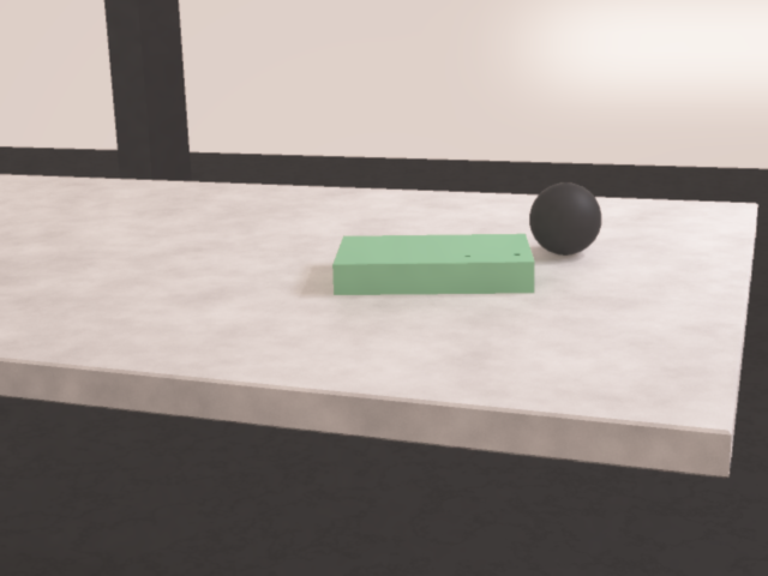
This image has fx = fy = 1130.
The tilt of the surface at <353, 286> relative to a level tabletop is 90°.
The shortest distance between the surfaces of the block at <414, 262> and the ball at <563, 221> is 14 mm.
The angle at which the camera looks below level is 16°.
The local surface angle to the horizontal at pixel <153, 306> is 0°.
